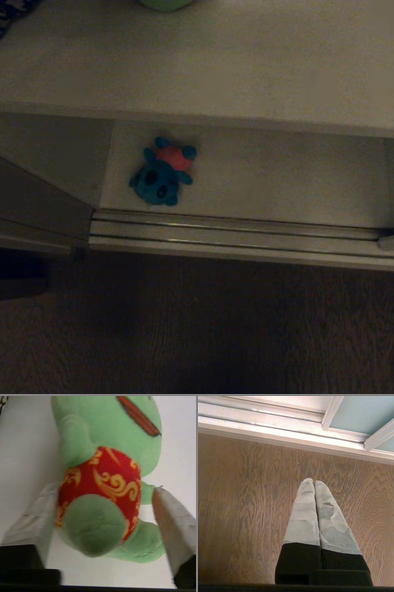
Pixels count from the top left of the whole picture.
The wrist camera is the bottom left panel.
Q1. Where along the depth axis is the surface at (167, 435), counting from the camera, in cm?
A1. 29.6 centimeters

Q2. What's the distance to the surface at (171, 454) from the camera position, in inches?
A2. 11.1 inches

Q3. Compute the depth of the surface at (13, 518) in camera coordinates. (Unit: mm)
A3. 176 millimeters

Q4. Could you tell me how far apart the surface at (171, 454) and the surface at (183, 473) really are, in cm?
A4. 3.5 centimeters

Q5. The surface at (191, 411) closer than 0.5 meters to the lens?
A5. yep

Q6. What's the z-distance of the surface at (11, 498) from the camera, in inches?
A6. 7.2 inches

